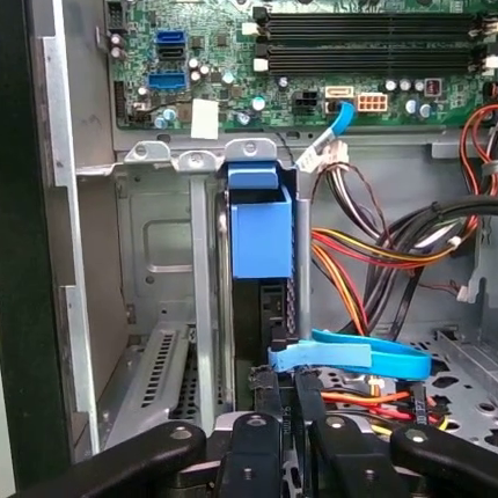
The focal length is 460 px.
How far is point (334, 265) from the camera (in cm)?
26.0
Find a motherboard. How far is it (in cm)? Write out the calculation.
Pixel: (272, 31)
Edge pixels: (107, 37), (497, 37)
Span in pixels = 497 - 107 = 390 px
Physical span: about 24.4 cm
Depth = focal length * physical span / span in pixels = 460 * 24.4 / 390 = 28.8 cm
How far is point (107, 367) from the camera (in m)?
0.242
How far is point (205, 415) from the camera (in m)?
0.172
